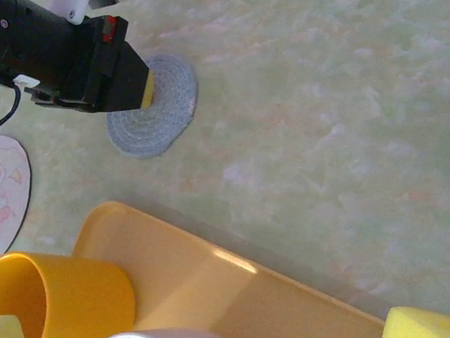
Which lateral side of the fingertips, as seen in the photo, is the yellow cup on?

left

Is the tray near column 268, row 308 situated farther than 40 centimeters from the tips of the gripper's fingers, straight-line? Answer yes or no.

no

